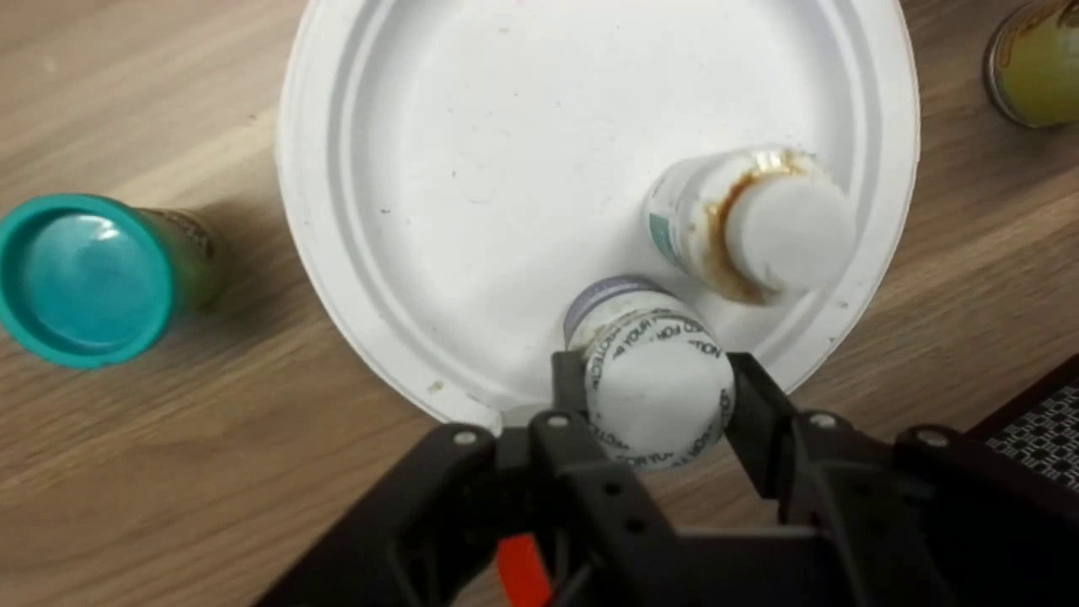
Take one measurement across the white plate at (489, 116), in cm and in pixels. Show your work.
Physical size ≈ 22.0 cm
Edge pixels: (288, 215), (904, 215)
Size in the image = 904 − 288 = 616 px
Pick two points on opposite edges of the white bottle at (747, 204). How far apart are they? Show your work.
Physical size ≈ 3.9 cm
Edge pixels: (738, 150), (766, 304)
Size in the image = √((766 − 738)² + (304 − 150)²) = 157 px
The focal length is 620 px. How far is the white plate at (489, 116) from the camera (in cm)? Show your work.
Distance from the camera = focal length × physical size / size in the image = 620 × 22.0 / 616 = 22.1 cm
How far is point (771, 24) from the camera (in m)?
0.22
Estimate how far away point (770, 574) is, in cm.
8.8
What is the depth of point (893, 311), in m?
0.25
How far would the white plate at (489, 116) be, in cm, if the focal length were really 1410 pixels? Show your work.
Distance from the camera = focal length × physical size / size in the image = 1410 × 22.0 / 616 = 50.4 cm
